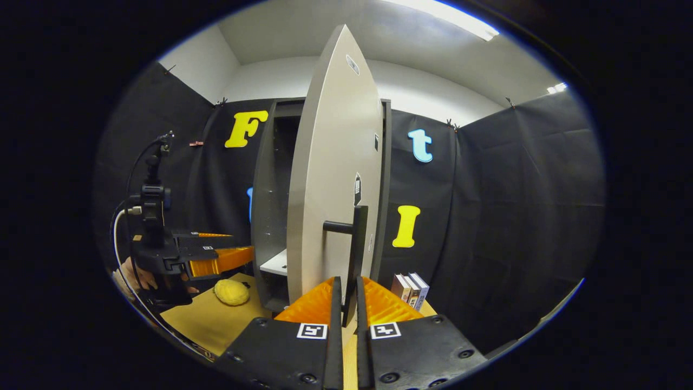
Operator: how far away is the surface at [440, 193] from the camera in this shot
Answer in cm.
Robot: Maybe 94 centimeters.
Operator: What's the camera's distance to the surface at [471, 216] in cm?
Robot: It's 82 centimeters away.
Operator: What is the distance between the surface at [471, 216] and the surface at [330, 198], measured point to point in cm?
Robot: My estimate is 99 centimeters.
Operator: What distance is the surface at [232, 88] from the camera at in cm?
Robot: It's 91 centimeters away.
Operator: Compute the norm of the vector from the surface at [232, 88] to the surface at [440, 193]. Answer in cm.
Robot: Straight line: 183 centimeters.
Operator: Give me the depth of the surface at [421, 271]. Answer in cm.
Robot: 95 centimeters from the camera.
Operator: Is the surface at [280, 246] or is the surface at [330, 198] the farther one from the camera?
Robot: The surface at [280, 246], it's more distant.
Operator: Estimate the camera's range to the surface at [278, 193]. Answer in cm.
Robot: Looks like 59 centimeters.
